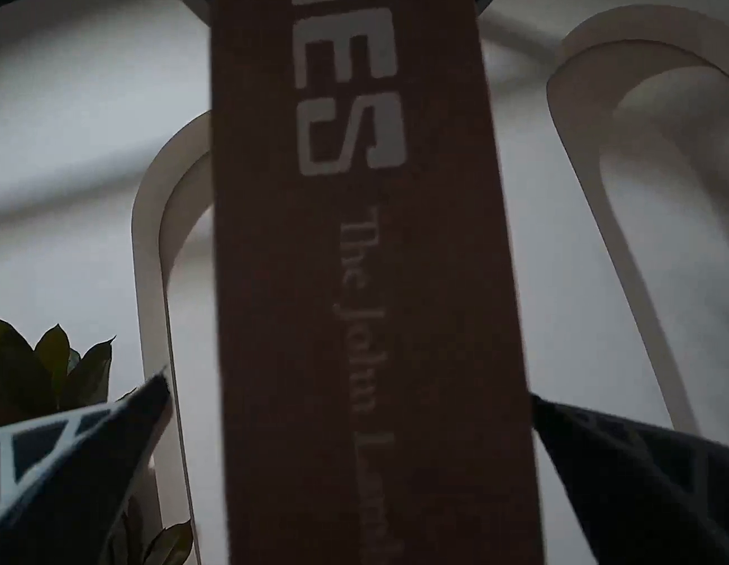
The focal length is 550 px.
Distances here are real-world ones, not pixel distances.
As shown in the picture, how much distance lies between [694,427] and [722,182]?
31.07 inches

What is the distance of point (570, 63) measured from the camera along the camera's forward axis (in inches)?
72.45

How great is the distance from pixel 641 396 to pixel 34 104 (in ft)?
6.865

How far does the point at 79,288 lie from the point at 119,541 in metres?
0.710

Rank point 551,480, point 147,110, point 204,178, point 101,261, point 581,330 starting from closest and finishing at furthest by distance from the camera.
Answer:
point 551,480
point 581,330
point 101,261
point 147,110
point 204,178

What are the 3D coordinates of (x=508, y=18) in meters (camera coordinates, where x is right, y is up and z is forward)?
(0.471, 0.853, 1.687)

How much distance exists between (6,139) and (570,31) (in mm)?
1919

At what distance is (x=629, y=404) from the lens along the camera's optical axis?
1320 millimetres

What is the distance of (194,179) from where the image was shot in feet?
5.982

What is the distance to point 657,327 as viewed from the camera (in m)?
1.557

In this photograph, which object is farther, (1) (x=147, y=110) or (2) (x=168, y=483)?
(1) (x=147, y=110)

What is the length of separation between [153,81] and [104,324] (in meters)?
0.829

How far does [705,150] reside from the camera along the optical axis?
5.583 feet

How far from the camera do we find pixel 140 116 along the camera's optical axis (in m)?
1.696

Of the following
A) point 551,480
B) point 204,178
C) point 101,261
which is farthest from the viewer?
point 204,178

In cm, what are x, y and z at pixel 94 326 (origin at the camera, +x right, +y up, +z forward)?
(-76.4, -13.1, 149.6)

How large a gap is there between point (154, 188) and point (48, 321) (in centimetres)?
51.6

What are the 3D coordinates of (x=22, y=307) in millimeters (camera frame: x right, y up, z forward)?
(-1016, -83, 1533)

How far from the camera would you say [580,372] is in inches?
53.29

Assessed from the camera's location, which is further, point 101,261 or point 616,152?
point 616,152

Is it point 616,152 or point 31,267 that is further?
point 616,152

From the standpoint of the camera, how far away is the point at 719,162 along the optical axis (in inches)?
66.37

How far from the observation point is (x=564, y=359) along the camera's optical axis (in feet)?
4.482
